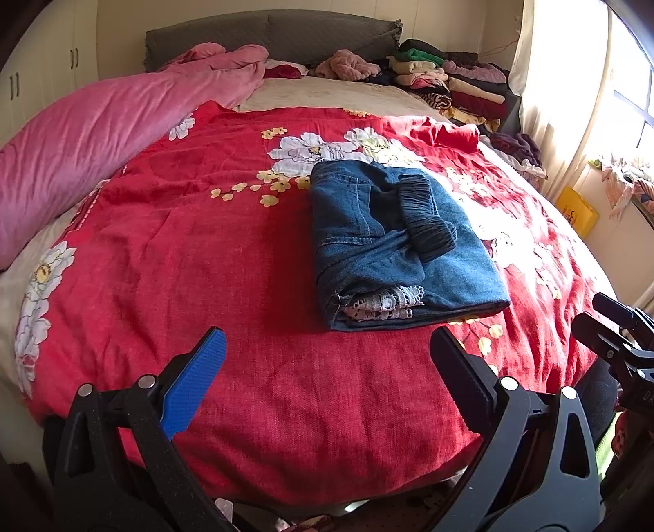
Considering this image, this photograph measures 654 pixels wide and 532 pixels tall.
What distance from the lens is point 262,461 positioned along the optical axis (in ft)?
0.418

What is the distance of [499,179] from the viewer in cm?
43.0

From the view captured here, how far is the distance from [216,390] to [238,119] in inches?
23.35

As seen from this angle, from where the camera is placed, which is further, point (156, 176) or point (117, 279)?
point (156, 176)

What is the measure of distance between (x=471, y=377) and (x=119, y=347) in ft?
0.785

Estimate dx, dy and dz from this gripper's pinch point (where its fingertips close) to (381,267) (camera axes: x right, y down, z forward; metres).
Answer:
(0.039, -0.031, 0.041)

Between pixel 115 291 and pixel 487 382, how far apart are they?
0.285 meters

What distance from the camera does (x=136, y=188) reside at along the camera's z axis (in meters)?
0.290

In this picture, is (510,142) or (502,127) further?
(502,127)

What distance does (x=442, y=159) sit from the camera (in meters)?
0.468

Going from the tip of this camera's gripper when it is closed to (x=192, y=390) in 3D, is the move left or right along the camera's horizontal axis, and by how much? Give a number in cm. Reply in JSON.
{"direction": "left", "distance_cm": 4.9}

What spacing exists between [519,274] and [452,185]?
0.675 feet

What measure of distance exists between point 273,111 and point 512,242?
0.568 metres

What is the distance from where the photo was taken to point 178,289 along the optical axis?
0.641ft

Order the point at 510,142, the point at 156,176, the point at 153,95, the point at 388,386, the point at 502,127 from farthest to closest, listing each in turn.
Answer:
the point at 502,127
the point at 510,142
the point at 153,95
the point at 156,176
the point at 388,386

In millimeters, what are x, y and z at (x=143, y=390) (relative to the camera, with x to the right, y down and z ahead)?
(-59, 42, 57)

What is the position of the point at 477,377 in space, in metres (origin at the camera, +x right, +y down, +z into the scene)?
(0.053, 0.040, 0.070)

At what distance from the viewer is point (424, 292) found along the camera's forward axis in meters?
0.197

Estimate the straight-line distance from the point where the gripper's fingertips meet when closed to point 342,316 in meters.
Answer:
0.058

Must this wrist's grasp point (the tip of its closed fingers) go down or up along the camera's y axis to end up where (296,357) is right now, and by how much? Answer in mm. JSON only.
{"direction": "down", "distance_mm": 35}

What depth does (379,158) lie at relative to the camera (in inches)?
15.73

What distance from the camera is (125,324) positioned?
0.539ft

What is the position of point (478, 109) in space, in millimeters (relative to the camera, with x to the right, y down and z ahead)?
(1116, -1119, 1356)

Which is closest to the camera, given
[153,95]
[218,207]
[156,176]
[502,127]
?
[218,207]

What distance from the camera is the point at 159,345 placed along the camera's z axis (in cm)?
16.2

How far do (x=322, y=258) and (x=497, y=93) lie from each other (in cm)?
213.2

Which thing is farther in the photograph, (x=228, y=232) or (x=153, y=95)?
(x=153, y=95)
